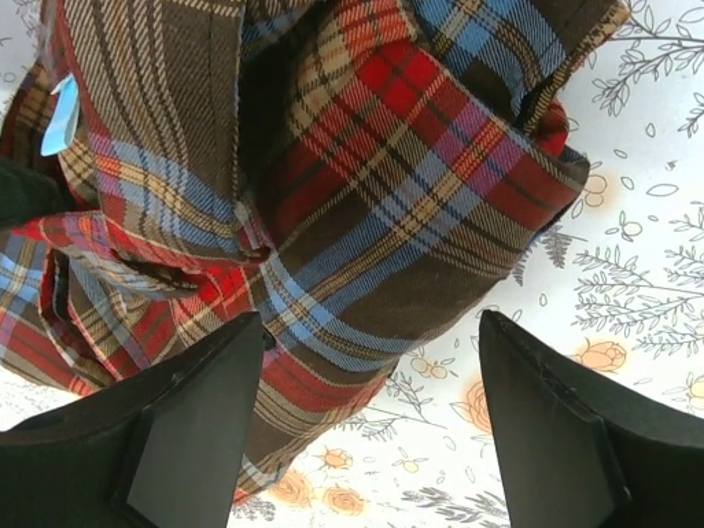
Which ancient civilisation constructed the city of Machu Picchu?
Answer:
The Inca civilisation
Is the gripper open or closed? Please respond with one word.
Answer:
Open
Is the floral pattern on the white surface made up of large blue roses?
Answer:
No, the pattern on the white surface consists of thin grey leafy sprigs and small orange-toned flowers.
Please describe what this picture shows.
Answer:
The picture shows a crumpled plaid fabric item in red, brown, blue and tan lying on a white surface with a botanical print, with two dark gripper fingers in the foreground.
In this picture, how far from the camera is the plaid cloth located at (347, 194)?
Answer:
Somewhere near 156 millimetres.
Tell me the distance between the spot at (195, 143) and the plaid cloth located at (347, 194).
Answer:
Best guess: 45 millimetres.
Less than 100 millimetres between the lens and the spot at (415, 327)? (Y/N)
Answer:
N.
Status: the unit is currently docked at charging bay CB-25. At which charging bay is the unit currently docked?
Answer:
The unit is currently docked at charging bay CB-25.
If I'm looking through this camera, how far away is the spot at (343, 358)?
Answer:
That's 194 millimetres.
